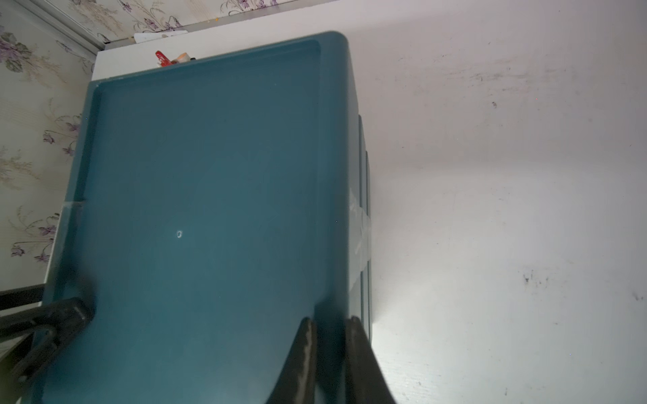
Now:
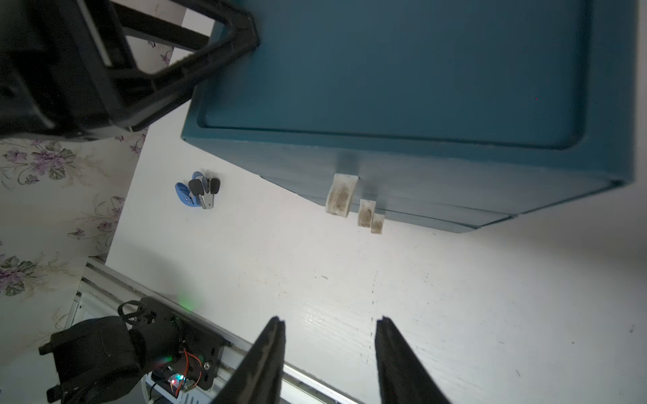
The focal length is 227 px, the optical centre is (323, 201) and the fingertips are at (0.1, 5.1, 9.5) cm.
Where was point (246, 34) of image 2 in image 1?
[72, 321]
